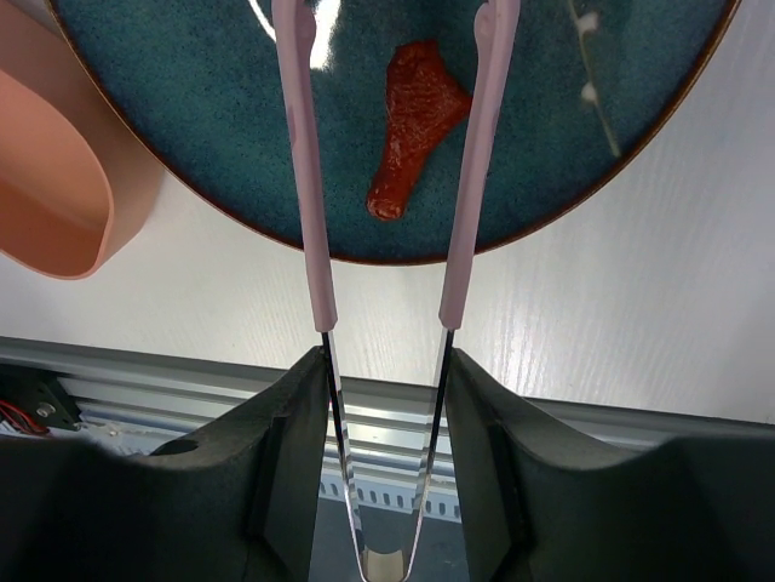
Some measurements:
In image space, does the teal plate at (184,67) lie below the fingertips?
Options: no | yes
no

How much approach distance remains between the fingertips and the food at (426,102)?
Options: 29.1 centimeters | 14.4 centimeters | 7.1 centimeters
7.1 centimeters

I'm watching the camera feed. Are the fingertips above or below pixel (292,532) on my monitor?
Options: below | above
above

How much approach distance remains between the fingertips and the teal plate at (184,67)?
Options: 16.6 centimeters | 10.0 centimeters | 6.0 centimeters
10.0 centimeters

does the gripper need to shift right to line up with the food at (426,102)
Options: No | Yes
Yes

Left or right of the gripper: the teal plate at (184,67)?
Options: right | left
left

